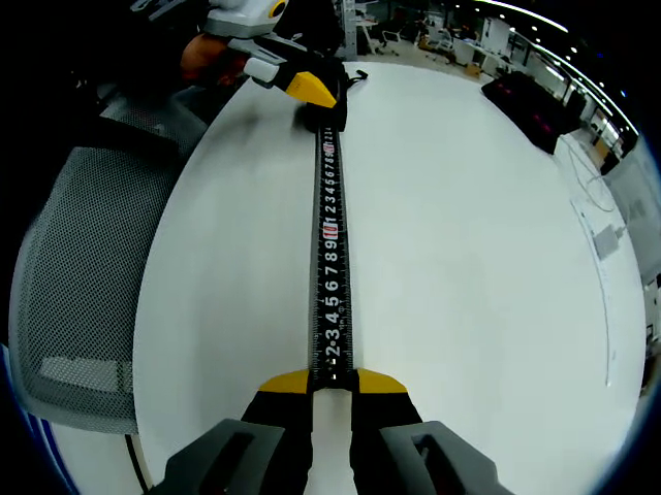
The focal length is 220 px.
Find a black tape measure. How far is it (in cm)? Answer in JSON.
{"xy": [332, 283], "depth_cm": 12.6}
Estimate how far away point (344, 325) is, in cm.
11.7
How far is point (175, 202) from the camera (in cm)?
19.2
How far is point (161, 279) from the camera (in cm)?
15.4
